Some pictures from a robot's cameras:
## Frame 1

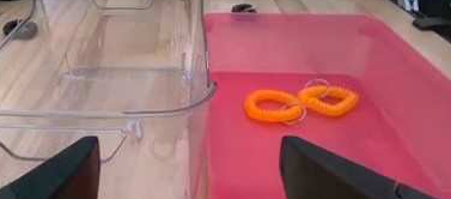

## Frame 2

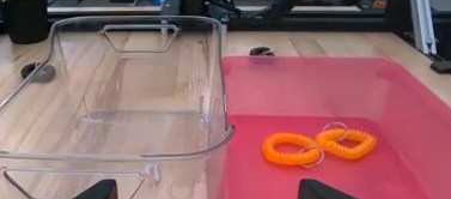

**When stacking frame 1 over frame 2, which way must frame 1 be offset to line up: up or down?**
Down.

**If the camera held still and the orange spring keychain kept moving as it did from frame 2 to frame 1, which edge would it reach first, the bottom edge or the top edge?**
The top edge.

